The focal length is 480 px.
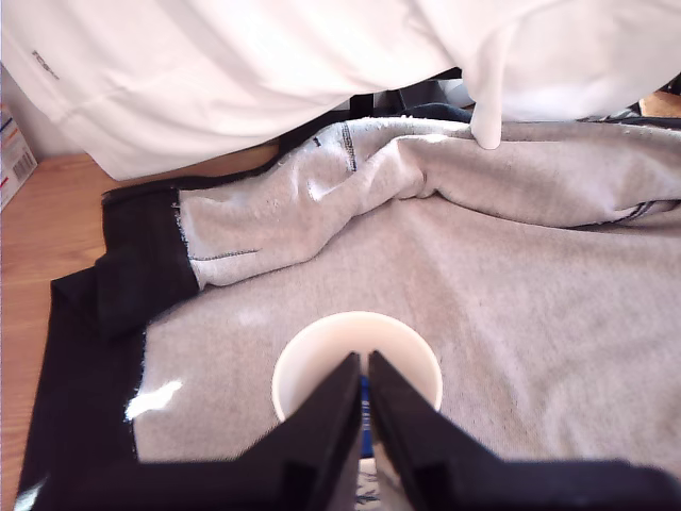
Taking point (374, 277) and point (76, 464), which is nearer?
point (76, 464)

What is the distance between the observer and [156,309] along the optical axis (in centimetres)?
35.1

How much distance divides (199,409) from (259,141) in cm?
22.2

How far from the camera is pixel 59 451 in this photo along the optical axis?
0.290 m

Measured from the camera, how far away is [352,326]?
26.0 centimetres

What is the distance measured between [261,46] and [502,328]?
0.262 m

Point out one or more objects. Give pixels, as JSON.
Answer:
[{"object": "blue coffee capsule", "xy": [364, 402]}]

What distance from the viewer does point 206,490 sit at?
54mm

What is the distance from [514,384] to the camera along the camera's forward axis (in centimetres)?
31.8

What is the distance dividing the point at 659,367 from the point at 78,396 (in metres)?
0.384

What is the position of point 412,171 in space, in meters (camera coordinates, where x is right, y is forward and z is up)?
(0.061, 0.429, 0.073)

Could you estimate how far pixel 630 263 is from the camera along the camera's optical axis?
382 millimetres

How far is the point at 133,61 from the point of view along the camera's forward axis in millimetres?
349

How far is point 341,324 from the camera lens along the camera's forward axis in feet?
0.848

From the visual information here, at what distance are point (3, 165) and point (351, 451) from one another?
484mm

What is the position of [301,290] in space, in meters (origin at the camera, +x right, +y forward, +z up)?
(-0.033, 0.376, -0.028)

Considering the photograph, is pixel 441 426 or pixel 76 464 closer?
pixel 441 426

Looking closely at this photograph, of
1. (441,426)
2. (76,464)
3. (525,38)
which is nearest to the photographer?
(441,426)
